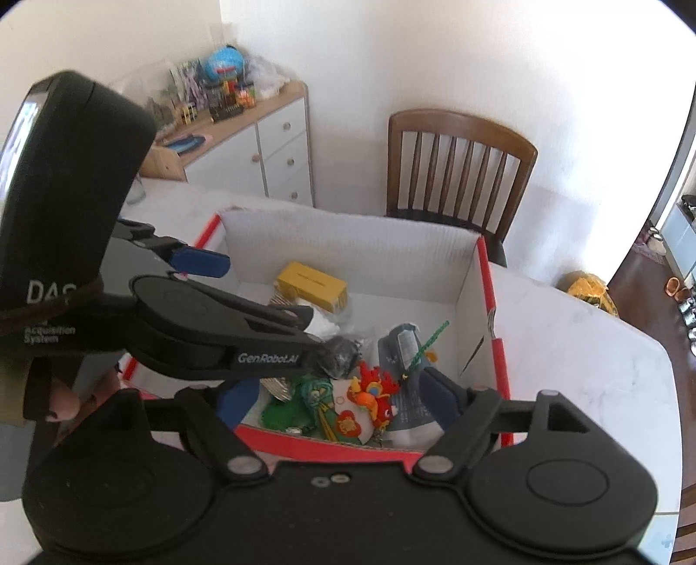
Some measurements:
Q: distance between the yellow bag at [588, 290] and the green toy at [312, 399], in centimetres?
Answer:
117.3
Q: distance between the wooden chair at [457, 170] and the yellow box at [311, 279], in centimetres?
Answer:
81.6
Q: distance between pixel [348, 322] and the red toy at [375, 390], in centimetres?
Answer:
12.2
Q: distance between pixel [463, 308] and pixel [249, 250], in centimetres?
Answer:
24.6
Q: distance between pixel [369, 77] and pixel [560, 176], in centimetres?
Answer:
69.6
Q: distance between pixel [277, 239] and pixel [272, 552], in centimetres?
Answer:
32.9
